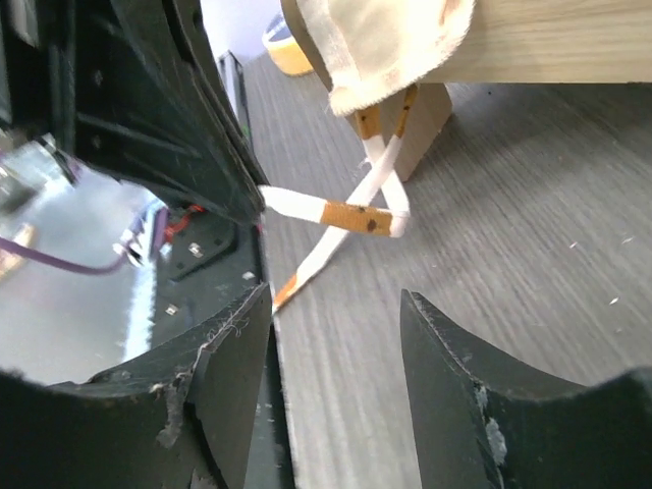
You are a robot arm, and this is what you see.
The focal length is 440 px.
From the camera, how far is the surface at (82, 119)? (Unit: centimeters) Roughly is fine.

17 cm.

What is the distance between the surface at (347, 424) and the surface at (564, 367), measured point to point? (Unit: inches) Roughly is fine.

4 in.

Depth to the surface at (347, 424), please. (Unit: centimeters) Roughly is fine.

22 cm.

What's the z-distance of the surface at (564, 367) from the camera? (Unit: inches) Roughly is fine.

7 in.

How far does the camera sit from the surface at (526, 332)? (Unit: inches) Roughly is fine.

8 in.

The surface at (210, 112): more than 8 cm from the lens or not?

Yes.

